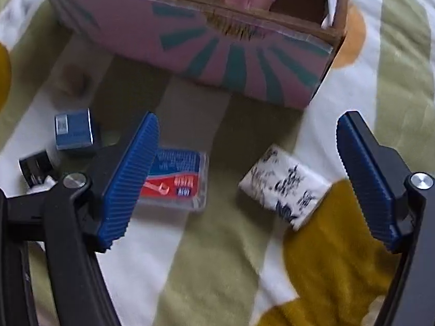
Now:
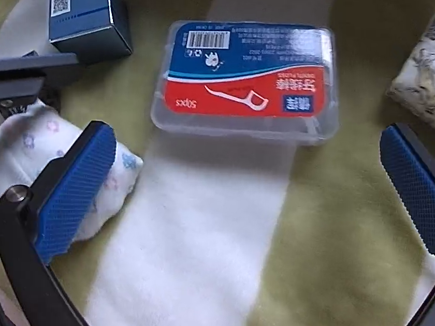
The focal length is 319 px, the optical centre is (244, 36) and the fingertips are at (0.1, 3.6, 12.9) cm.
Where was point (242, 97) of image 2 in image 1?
[156, 186]
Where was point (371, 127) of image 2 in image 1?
[229, 205]
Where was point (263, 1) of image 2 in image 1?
[175, 131]
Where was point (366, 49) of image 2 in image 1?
[231, 162]
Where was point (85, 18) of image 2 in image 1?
[77, 137]
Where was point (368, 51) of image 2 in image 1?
[232, 163]
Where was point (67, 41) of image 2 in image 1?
[67, 149]
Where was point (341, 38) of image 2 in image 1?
[217, 155]
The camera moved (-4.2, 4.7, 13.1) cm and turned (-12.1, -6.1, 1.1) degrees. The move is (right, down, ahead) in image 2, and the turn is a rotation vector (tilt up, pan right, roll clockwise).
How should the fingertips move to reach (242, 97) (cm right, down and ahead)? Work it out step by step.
Match in image 1: (156, 186)
Lens distortion: too large to triangulate
Depth ≈ 12.6 cm
Right of the camera = (x - centre x) · depth / focal length = (242 - 244) · 12.6 / 319 = -0.1 cm
Down from the camera = (y - centre y) · depth / focal length = (97 - 36) · 12.6 / 319 = 2.4 cm
Offset = (right, down, depth) - fingertips = (-0.1, 2.4, 12.6) - (0.1, 3.6, 12.9) = (-0.2, -1.2, -0.3) cm
Between the fingers? maybe
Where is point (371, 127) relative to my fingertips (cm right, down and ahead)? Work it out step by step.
Match in image 1: (229, 205)
Lens distortion: too large to triangulate
Depth ≈ 13.5 cm
Right of the camera ≈ 5.8 cm
Down from the camera ≈ 4.2 cm
Offset = (right, down, depth) - fingertips = (5.8, 4.2, 13.5) - (0.1, 3.6, 12.9) = (5.7, 0.6, 0.6) cm
Between the fingers? no
